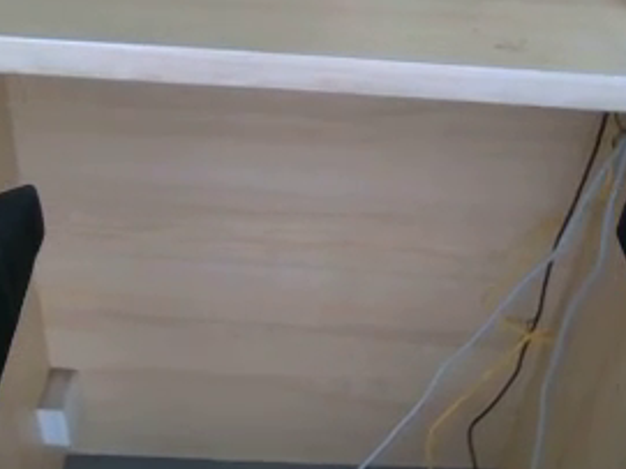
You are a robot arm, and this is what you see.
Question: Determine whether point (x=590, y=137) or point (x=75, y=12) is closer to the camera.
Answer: point (x=75, y=12)

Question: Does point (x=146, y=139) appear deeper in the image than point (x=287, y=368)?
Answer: no

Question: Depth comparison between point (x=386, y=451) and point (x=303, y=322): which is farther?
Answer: point (x=386, y=451)

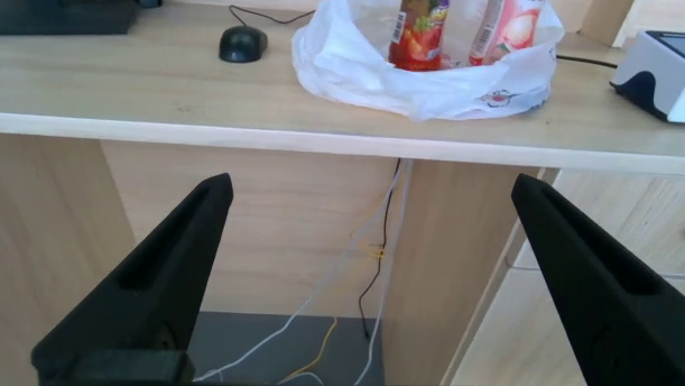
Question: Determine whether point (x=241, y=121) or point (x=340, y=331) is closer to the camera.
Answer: point (x=241, y=121)

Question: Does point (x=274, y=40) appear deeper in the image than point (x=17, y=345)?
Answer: no

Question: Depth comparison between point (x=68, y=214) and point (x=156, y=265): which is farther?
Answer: point (x=68, y=214)

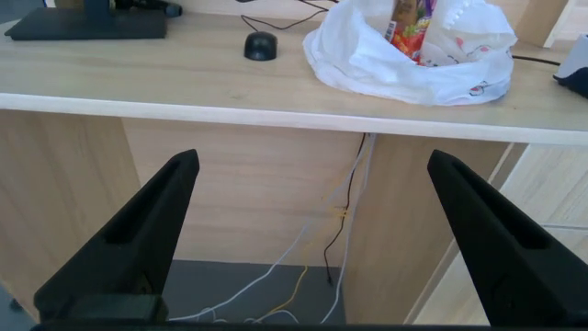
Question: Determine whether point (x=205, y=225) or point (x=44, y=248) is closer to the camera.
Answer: point (x=44, y=248)

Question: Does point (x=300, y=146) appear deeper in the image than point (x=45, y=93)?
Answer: yes

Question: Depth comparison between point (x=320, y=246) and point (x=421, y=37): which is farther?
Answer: point (x=320, y=246)

